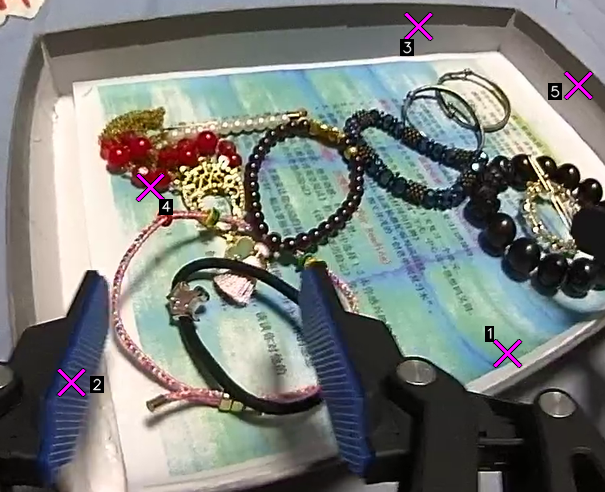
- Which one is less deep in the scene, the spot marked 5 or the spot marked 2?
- the spot marked 2
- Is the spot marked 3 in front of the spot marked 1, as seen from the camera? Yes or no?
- no
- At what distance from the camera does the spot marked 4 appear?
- ~7.1 inches
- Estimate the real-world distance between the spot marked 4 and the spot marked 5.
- ~9.9 inches
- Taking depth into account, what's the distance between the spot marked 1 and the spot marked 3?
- ~7.4 inches
